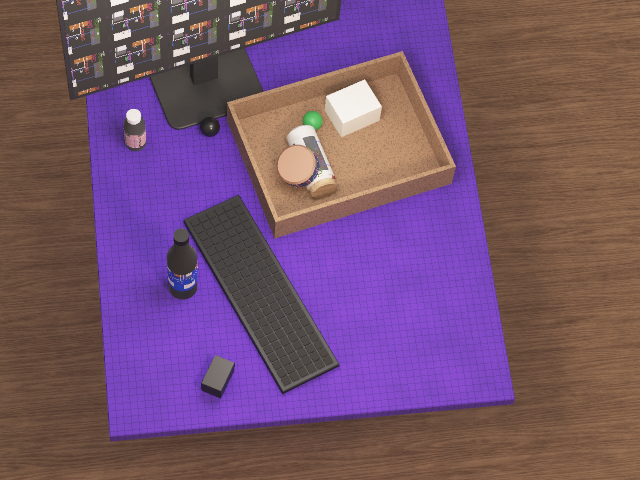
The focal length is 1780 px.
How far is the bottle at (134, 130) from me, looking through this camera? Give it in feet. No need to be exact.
12
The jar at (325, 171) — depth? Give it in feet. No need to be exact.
12
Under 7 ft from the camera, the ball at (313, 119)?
nope
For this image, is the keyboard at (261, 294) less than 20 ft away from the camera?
yep
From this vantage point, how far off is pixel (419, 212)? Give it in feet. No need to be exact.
12
